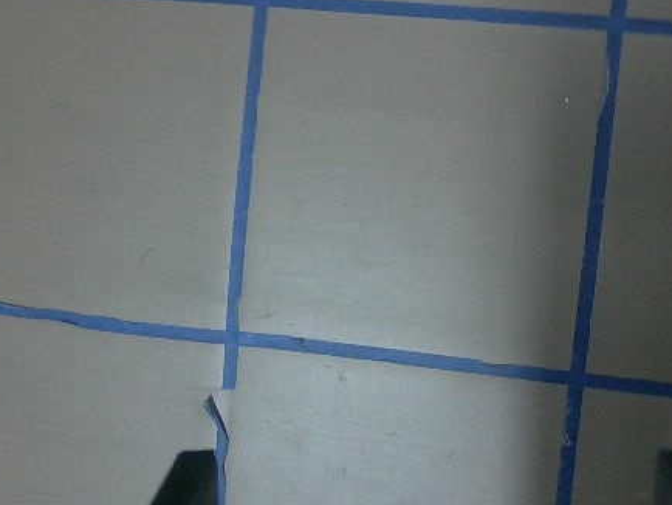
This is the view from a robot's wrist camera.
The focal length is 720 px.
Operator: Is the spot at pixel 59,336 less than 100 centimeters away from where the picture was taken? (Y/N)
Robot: Y
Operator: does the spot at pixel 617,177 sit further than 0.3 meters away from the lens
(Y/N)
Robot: Y
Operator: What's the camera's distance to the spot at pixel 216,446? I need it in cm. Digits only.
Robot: 53.6
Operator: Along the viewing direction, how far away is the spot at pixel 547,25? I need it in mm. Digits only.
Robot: 460
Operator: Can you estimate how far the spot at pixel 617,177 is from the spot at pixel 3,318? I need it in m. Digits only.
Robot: 0.454
